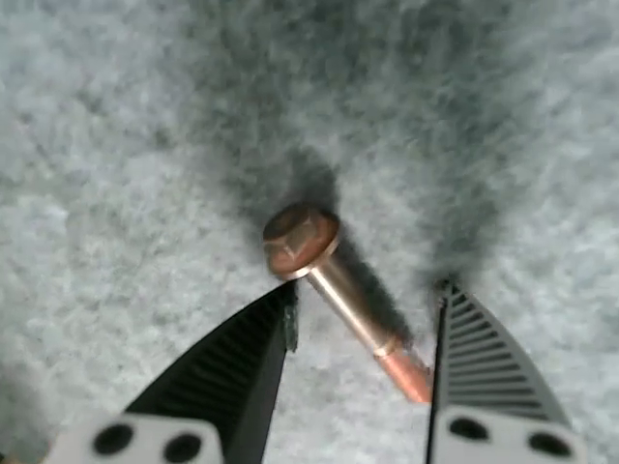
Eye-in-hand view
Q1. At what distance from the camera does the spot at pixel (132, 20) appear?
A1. 0.095 meters

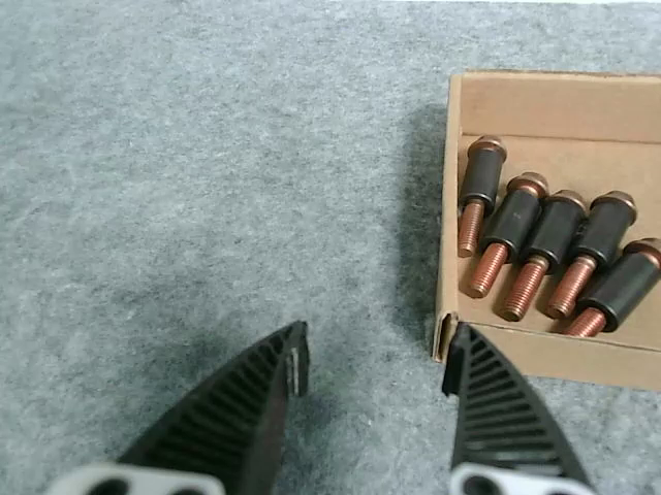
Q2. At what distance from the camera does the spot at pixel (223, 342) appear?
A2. 0.209 meters

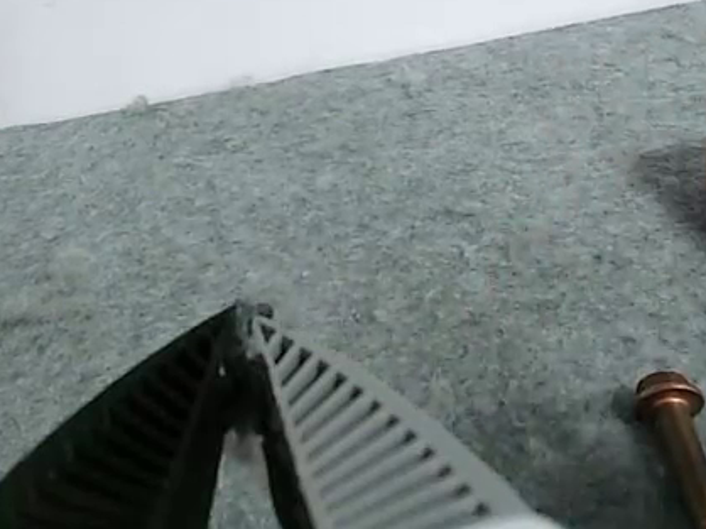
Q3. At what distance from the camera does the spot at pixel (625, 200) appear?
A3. 0.348 meters

